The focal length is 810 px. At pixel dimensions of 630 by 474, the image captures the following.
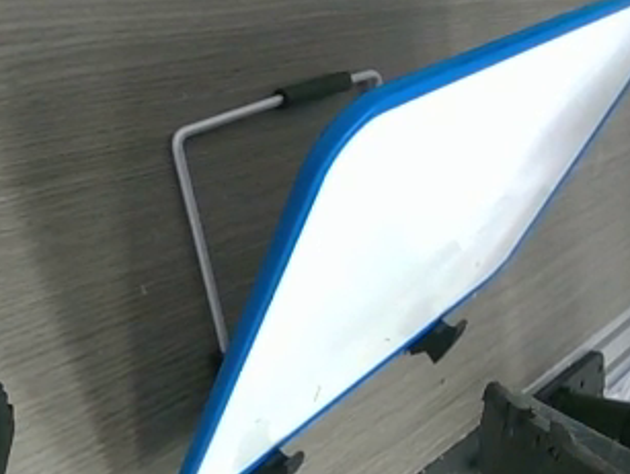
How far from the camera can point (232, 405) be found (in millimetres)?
272

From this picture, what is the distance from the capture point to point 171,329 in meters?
0.346

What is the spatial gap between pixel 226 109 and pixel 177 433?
14.7 cm

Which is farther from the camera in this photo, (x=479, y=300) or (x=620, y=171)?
(x=620, y=171)

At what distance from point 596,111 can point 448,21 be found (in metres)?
0.125

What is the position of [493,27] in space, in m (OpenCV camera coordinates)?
(0.118, -0.138, 0.555)

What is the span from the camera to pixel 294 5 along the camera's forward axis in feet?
1.315

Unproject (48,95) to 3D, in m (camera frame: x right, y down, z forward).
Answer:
(-0.099, -0.052, 0.296)

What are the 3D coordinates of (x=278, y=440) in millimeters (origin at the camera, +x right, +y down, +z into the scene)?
(-17, 93, 362)

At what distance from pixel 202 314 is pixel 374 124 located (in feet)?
0.585

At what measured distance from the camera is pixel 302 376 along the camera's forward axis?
0.322 meters

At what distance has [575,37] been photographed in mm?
300

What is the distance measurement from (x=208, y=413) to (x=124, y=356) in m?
0.075

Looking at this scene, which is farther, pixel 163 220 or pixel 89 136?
pixel 163 220

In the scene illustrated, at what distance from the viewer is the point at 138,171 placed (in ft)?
1.080

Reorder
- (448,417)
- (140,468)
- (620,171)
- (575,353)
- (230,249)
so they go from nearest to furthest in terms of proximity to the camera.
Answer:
1. (140,468)
2. (230,249)
3. (448,417)
4. (575,353)
5. (620,171)

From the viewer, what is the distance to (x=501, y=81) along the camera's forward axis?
26.8cm

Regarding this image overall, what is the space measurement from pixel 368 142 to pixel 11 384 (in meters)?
0.165

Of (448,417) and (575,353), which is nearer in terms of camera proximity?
(448,417)

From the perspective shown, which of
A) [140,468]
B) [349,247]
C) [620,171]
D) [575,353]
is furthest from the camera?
[620,171]

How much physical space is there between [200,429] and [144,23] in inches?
6.55

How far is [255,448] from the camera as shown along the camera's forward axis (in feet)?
1.104

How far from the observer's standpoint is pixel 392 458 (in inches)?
19.18
